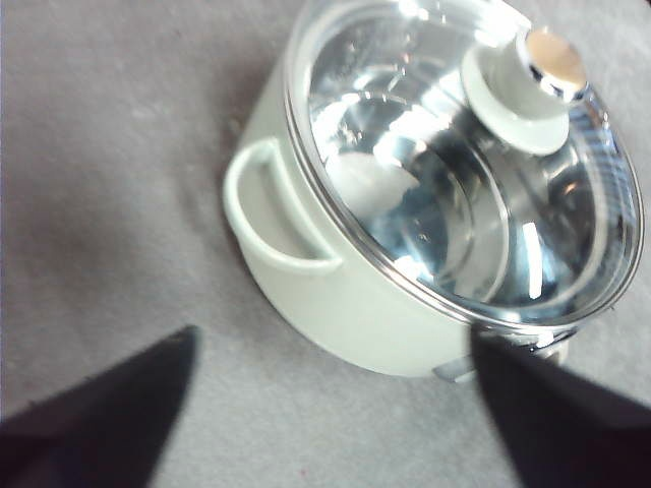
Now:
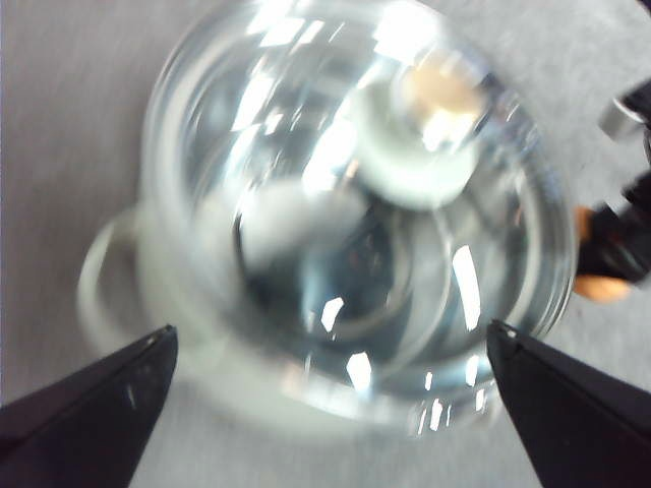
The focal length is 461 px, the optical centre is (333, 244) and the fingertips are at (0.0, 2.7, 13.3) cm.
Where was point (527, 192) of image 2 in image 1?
[593, 175]
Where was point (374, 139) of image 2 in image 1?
[483, 94]
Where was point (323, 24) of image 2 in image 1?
[437, 7]
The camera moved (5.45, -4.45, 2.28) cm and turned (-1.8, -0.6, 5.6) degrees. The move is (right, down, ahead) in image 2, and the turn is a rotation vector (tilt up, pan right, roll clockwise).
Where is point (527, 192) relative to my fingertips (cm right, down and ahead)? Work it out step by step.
In image 1: (593, 175)
Lens distortion: small
Corrected for the turn = (593, 175) rotated by (1.8, 0.6, -5.6) degrees = (592, 134)
Parallax in x = 592 − 527 = 65 px
Pixels from centre = 592 − 333 = 259 px
Depth = (focal length × move right − pixels from centre × move ahead) / parallax = (461 × 5.45 − 259 × 2.28) / 65 = (2512.45 − 590.52) / 65 = 1921.93 / 65 = 29.6 cm
Right of the camera = (x − centre x) × depth / focal length = (527 − 333) × 29.6 / 461 = 12.5 cm
Down from the camera = (y − centre y) × depth / focal length = (192 − 244) × 29.6 / 461 = -3.3 cm
Offset = (right, down, depth) − fingertips = (12.5, -3.3, 29.6) − (0.0, 2.7, 13.3) = (12.5, -6.0, 16.3) cm
Between the fingers? no
